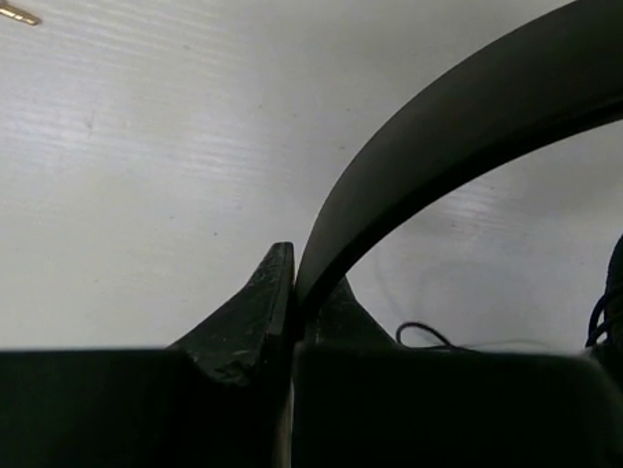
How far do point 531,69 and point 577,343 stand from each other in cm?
30.8

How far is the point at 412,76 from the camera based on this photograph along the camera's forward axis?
0.766 feet

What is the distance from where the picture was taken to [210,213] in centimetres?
27.0

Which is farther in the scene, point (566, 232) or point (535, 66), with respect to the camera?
point (566, 232)

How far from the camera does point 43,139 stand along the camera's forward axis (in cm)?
24.5

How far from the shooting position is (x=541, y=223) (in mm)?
279

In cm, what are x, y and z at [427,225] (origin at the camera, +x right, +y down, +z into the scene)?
(6.0, -0.4, 27.8)

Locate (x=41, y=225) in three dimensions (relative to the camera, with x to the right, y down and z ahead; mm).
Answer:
(-134, -4, 271)

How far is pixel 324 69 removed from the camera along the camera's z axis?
0.757 feet

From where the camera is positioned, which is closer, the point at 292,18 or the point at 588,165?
the point at 292,18

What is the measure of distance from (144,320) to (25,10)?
0.17m

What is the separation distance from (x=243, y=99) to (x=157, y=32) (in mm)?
45

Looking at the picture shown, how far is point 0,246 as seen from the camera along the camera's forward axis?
27.7 cm

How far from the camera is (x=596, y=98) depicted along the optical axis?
59mm

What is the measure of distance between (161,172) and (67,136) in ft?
0.14

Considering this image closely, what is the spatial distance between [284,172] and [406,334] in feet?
0.42

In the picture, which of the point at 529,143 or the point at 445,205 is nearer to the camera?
the point at 529,143

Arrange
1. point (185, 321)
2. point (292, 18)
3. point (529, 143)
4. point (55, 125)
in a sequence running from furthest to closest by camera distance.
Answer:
point (185, 321), point (55, 125), point (292, 18), point (529, 143)

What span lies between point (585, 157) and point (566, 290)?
0.279ft

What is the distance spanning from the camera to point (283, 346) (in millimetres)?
95

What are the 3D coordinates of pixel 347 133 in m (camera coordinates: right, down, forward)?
(0.017, -0.047, 0.248)

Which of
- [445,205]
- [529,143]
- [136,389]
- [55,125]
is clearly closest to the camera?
[136,389]

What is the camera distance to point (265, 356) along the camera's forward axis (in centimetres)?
8.0
